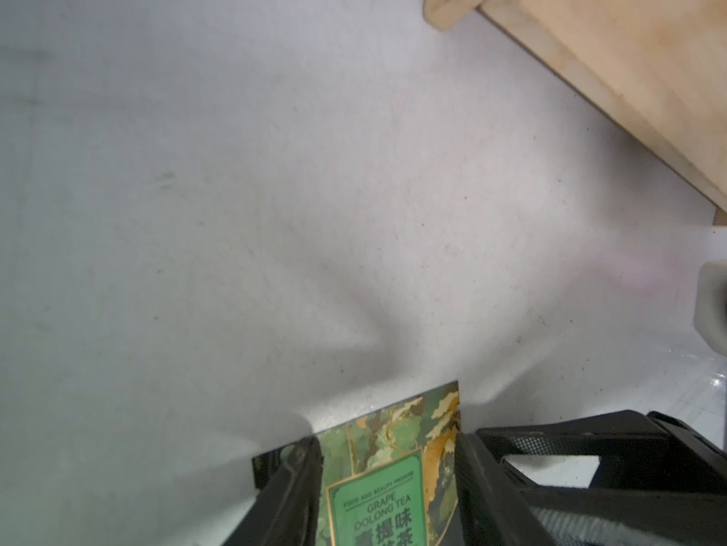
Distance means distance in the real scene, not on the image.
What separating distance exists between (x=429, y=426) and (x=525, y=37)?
125 mm

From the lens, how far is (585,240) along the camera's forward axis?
0.487 ft

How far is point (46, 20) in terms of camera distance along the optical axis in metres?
0.058

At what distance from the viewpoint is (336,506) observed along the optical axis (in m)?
0.102

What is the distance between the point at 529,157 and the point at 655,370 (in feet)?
0.729

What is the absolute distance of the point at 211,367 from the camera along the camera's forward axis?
0.080 metres

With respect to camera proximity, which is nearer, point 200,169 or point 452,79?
point 200,169

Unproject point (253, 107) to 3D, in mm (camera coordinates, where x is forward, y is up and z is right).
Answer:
(74, 37, -26)

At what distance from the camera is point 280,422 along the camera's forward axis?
91 mm

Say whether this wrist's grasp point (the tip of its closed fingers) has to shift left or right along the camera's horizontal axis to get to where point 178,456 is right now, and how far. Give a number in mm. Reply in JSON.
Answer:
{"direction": "left", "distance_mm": 51}

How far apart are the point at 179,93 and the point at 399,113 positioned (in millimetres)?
56

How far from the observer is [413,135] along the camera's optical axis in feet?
0.311

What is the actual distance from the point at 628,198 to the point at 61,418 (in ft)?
0.788

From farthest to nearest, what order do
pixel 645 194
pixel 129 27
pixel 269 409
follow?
pixel 645 194
pixel 269 409
pixel 129 27

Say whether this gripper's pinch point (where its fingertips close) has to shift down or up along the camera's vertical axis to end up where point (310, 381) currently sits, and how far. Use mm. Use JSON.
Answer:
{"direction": "up", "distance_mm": 20}

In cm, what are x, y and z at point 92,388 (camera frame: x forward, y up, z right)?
(6.9, -2.3, -5.8)

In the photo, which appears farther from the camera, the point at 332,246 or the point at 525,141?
the point at 525,141

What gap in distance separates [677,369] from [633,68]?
0.267 m

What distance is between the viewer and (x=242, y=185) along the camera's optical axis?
2.99 inches

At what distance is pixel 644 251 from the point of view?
182 mm

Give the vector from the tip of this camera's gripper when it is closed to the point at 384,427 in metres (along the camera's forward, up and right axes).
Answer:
(0.013, 0.000, 0.003)

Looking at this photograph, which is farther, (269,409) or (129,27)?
(269,409)

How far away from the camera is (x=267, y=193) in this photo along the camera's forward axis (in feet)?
0.258

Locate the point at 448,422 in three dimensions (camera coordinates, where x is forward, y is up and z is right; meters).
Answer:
(0.123, -0.057, 0.035)

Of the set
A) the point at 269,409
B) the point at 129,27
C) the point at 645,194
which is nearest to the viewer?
the point at 129,27

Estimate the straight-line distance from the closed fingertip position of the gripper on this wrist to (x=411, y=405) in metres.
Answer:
0.023

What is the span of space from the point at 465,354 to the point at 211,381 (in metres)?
0.090
